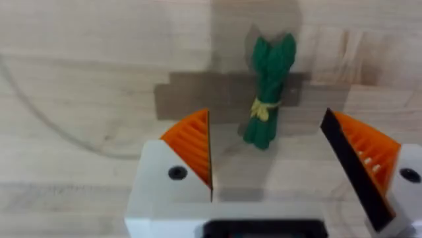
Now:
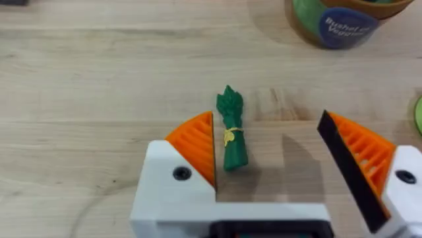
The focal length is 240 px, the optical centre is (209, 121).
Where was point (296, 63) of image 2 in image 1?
hidden
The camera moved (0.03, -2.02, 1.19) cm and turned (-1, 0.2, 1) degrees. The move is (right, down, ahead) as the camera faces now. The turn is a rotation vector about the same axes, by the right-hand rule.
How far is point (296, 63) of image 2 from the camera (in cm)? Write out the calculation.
In image 1: hidden, so can't triangulate
Depth by eye ~ 19.9 cm
